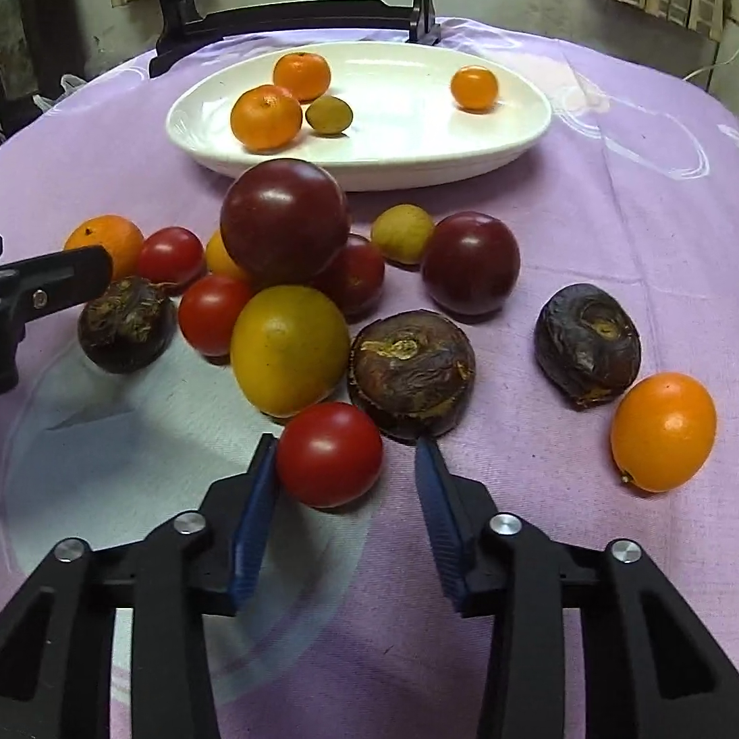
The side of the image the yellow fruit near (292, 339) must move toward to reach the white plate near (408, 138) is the right.
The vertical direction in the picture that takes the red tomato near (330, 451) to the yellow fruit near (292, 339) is up.
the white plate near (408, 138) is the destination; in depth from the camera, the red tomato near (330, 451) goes farther
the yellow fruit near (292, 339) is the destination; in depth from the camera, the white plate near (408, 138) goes closer
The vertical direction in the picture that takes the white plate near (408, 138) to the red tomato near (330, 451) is down.
